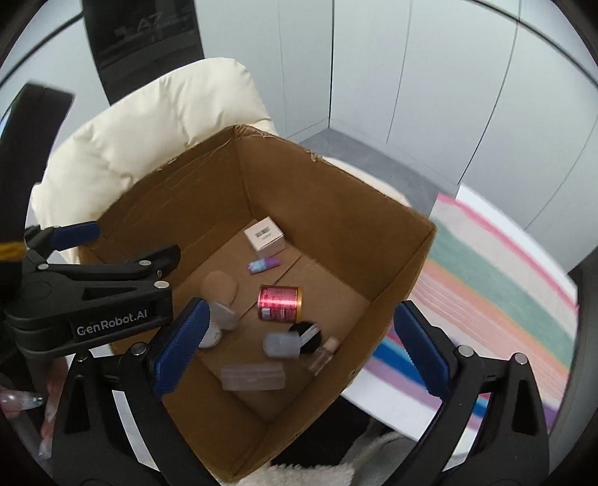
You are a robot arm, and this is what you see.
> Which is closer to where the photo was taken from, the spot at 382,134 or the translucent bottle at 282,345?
the translucent bottle at 282,345
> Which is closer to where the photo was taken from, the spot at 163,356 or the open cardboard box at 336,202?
the spot at 163,356
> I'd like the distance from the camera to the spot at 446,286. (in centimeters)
33.0 cm
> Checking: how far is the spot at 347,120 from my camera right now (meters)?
1.282 m
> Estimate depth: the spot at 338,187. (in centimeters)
25.4 cm
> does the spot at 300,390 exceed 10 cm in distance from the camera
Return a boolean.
true
